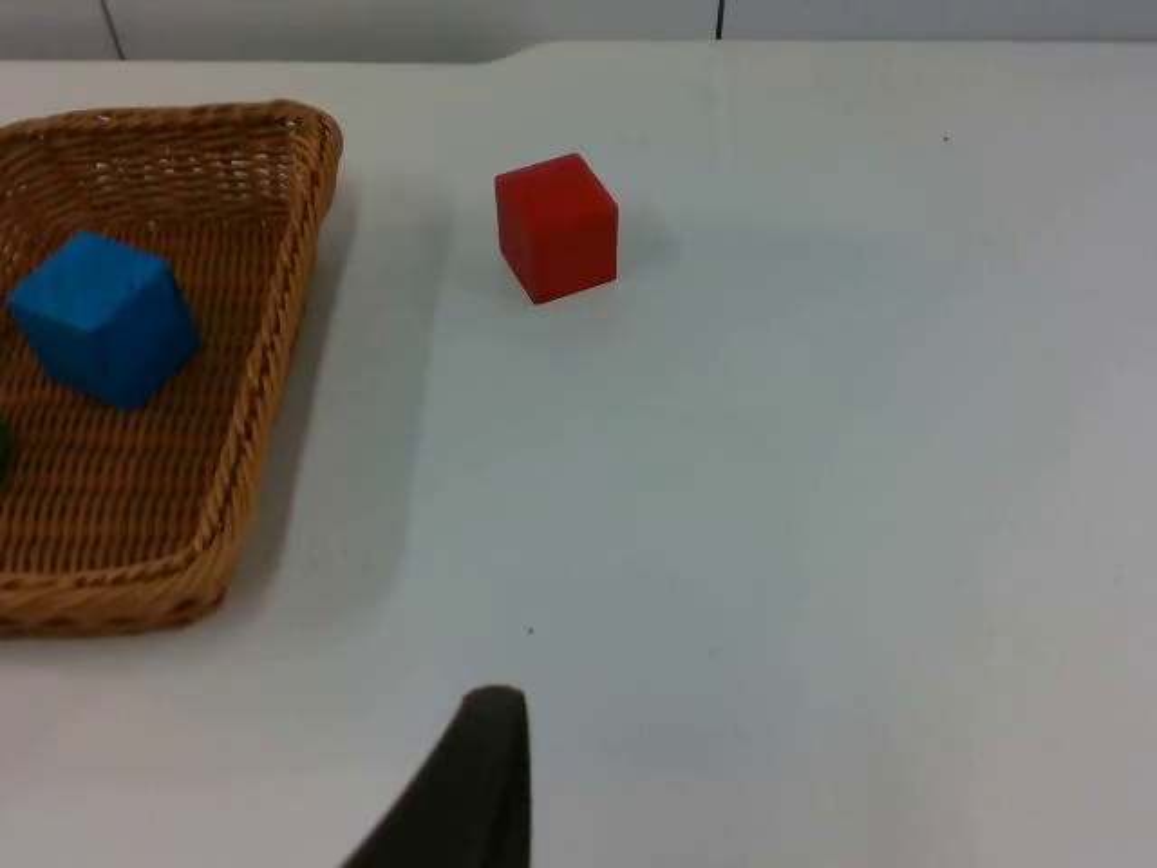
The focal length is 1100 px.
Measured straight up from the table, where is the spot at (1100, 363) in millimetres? 0
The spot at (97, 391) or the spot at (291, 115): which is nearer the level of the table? spot at (97, 391)
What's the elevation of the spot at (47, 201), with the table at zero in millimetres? 26
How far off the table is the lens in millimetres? 385
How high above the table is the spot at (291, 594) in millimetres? 0
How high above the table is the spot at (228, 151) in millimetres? 48
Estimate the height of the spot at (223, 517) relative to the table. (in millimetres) 60
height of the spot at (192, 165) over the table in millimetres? 41
